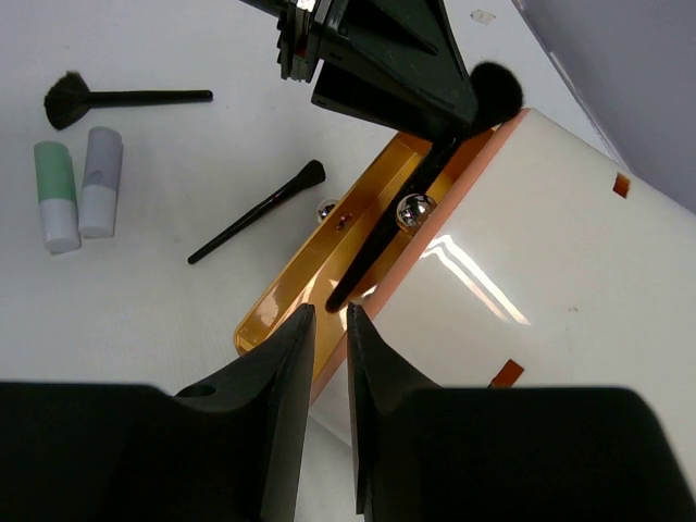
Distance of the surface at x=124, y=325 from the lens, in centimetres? 41 cm
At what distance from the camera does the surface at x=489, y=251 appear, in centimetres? 17 cm
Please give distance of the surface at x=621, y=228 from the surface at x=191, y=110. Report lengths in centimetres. 46 cm
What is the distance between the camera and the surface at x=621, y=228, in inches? 7 in
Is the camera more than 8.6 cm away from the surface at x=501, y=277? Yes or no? yes
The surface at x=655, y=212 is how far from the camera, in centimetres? 19 cm
